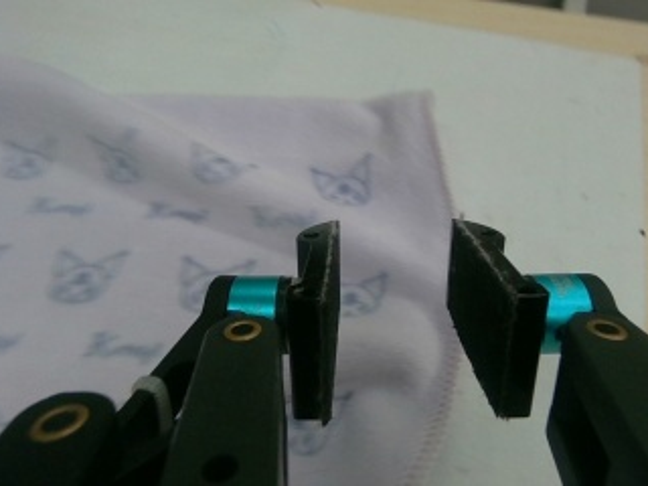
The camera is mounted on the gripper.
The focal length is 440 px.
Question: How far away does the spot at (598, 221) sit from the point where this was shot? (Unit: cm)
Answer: 17.7

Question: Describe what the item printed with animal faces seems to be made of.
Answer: It seems to be made of soft fabric.

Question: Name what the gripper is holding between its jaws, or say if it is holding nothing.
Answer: Nothing

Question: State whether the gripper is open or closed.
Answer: Open

